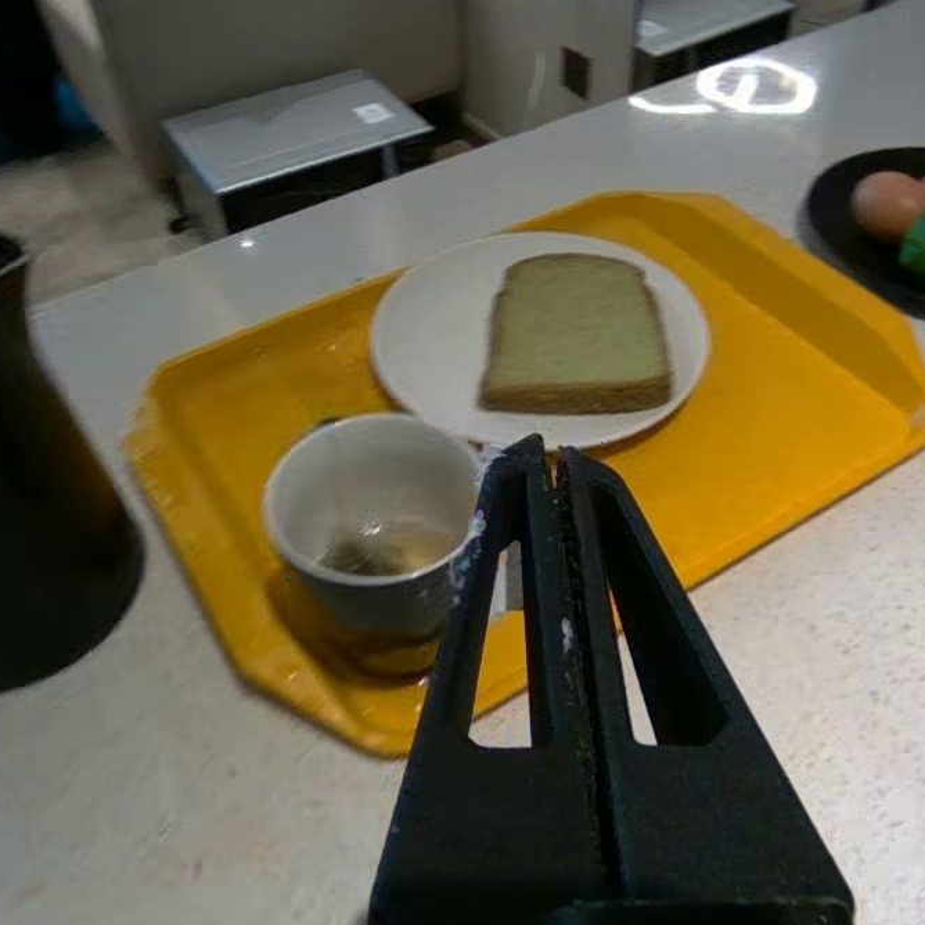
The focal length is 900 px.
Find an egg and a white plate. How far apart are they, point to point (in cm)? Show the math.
Egg: at (889, 198), depth ≈ 60.3 cm
White plate: at (434, 313), depth ≈ 57.5 cm
Offset across the image ≈ 31.7 cm
Depth offset = 60.3 - 57.5 = 2.8 cm
Distance = √(offset across the image² + depth offset²) = √(31.7² + 2.8²) = 31.8 cm
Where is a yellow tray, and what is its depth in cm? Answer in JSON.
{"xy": [809, 413], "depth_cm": 52.9}
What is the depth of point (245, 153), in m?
1.851
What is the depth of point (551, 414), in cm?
52.1
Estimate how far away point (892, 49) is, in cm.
83.4
